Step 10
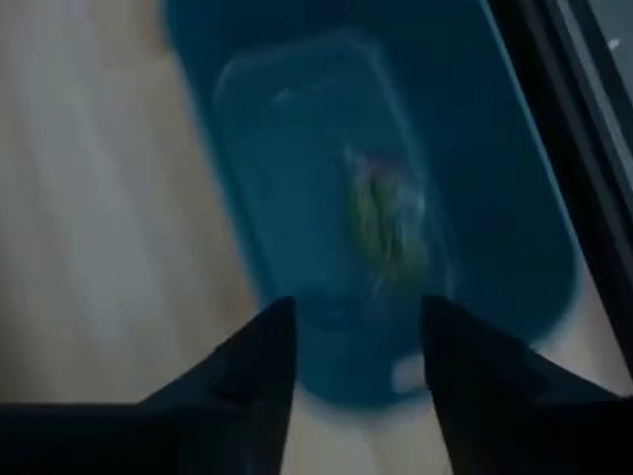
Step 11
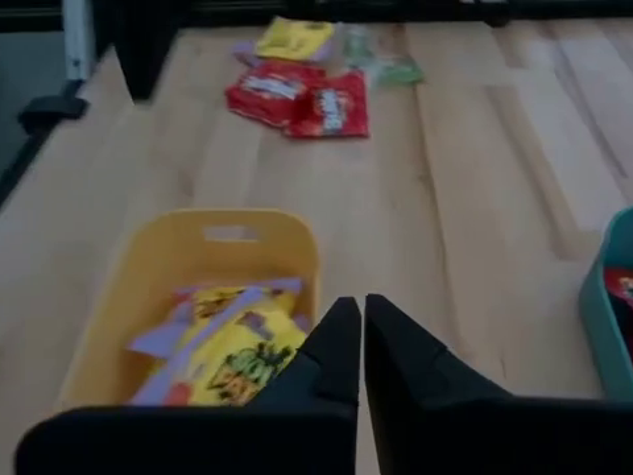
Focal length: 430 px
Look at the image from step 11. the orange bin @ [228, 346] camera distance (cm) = 20
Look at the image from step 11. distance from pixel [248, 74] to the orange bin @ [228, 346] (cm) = 30
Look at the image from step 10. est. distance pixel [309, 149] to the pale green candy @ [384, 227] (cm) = 5
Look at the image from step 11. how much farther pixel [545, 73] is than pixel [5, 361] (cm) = 17
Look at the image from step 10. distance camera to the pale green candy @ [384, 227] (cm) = 18
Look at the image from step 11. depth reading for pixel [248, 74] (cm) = 41
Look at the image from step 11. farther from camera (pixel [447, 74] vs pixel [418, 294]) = pixel [447, 74]
